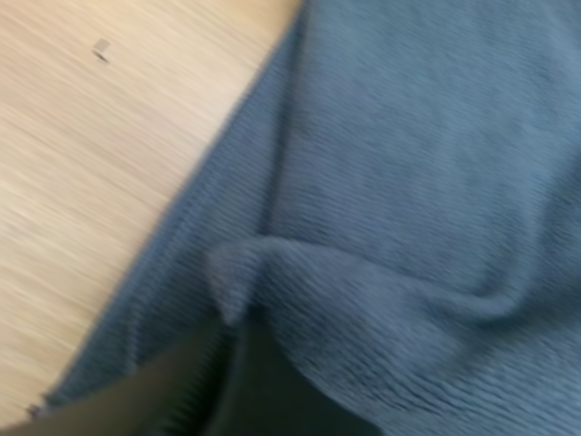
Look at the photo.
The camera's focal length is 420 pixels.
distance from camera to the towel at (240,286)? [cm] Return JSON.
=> {"result_cm": 12.1}
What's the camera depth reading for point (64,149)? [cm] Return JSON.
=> {"result_cm": 13.4}
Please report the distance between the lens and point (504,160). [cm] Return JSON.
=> {"result_cm": 18.0}
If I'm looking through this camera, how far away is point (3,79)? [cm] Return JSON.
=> {"result_cm": 13.3}
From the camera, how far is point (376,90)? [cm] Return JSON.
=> {"result_cm": 17.1}
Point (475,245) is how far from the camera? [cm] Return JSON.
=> {"result_cm": 16.6}
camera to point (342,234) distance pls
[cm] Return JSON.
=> {"result_cm": 14.8}
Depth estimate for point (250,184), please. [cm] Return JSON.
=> {"result_cm": 14.9}
